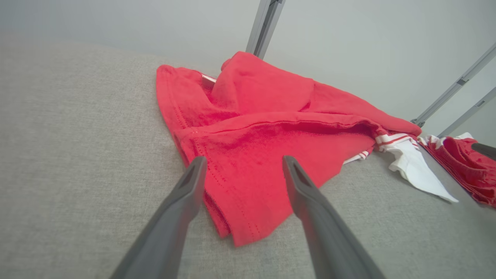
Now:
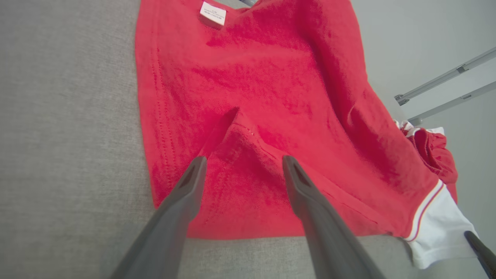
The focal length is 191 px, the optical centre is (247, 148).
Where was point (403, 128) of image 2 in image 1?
[430, 140]
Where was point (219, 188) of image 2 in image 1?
[284, 211]
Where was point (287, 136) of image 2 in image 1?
[326, 161]
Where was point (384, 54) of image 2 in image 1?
[383, 89]
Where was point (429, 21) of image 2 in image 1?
[411, 52]
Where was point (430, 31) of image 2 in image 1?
[416, 59]
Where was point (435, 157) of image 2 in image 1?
[475, 160]
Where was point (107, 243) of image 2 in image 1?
[206, 265]
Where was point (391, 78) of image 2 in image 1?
[398, 107]
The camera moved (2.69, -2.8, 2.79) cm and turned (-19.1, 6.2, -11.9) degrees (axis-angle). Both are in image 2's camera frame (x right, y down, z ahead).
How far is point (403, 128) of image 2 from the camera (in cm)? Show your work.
In image 1: (430, 140)
Lens distortion: too large to triangulate
Estimated depth ≈ 35.4 cm
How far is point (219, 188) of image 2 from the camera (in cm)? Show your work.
In image 1: (284, 211)
Lens distortion: small
Without the rotation = (284, 211) rotated by (19.1, -6.2, 11.9) degrees = (255, 149)
Parallax in y = 149 - 188 = -39 px
Pixels from centre = 149 - 148 = 1 px
Depth = (focal length * move down - pixels from centre * move ahead) / parallax = (191 * (-2.8) - 1 * 2.79) / (-39) = (-534.8 - 2.79) / (-39) = -537.59 / (-39) = 13.8 cm
